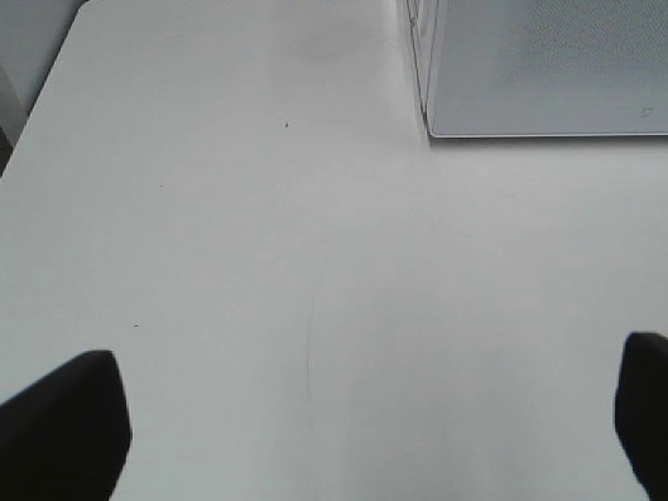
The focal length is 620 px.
Find the gripper displacement, left-right and up-down in the camera view, that aligns it with the microwave at <577, 58>.
right by 162 mm, up by 53 mm

i need the depth for the microwave at <577, 58>
~481 mm

